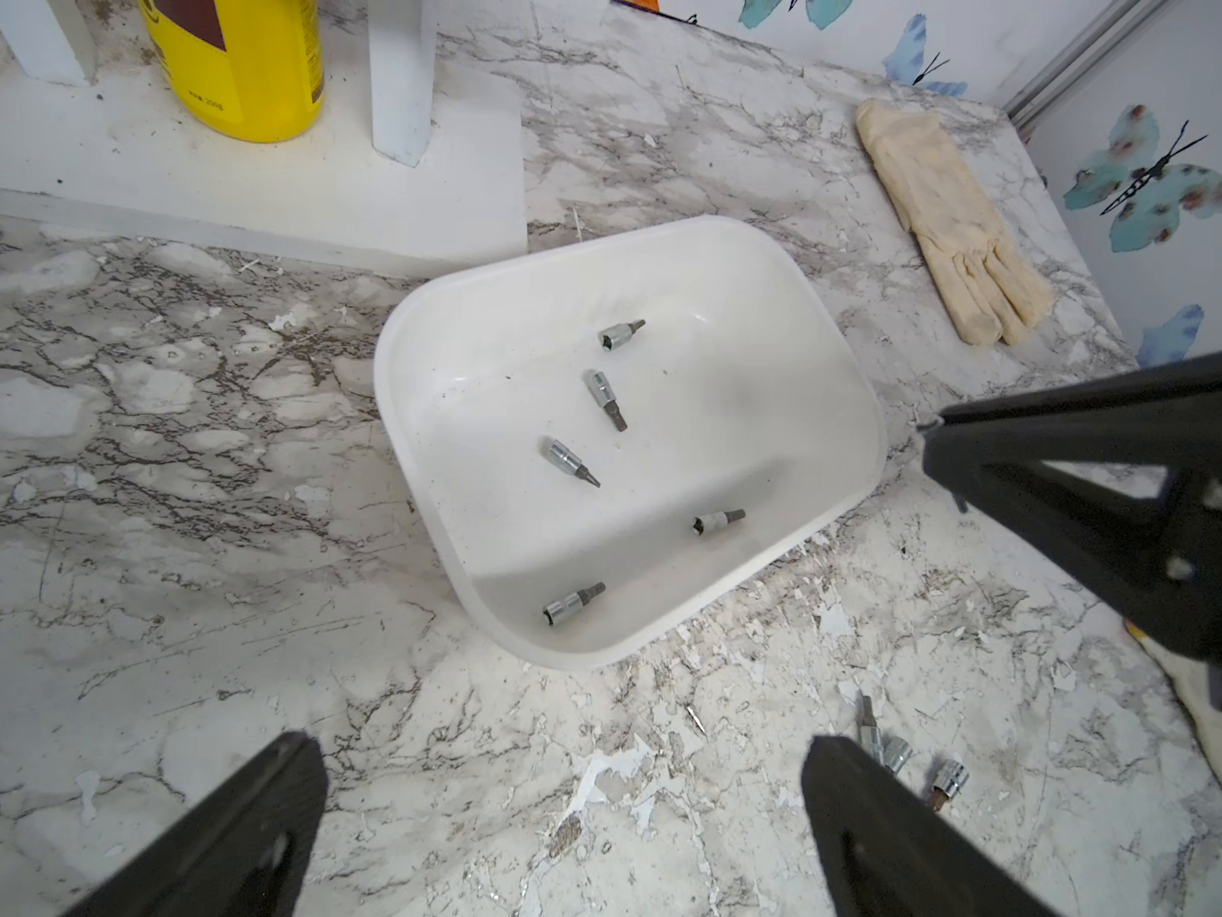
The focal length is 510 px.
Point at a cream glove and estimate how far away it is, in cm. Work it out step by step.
Position in the image: (994, 291)
Opposite edges: (865, 102), (1023, 337)
Size in pixels = √((1023 − 865)² + (337 − 102)²) = 283 px
Actual size ≈ 24.3 cm
Distance from the camera = focal length × actual size / size in pixels = 510 × 24.3 / 283 = 43.8 cm
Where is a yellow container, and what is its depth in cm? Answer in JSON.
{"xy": [236, 49], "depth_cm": 22.2}
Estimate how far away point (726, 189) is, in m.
0.401
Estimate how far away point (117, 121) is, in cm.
24.8
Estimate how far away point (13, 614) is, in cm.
19.2
